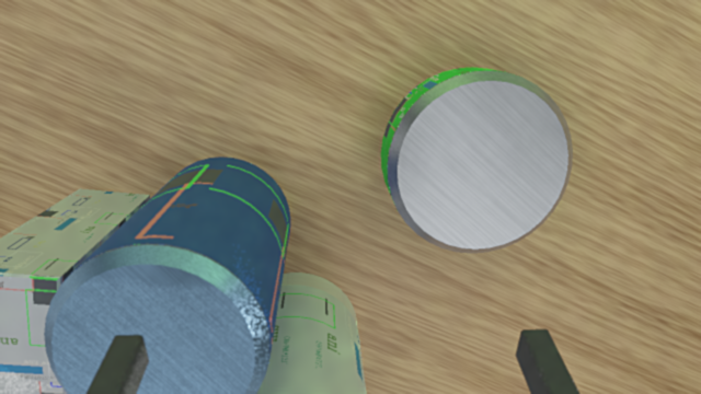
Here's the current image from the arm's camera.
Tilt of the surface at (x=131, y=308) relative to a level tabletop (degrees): 0 degrees
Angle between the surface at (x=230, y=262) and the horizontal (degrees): 90 degrees
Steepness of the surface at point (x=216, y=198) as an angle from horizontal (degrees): 90 degrees
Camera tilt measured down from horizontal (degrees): 73 degrees
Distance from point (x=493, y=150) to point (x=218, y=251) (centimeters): 13.1 centimetres
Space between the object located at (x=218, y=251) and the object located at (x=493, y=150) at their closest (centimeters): 5.0 centimetres
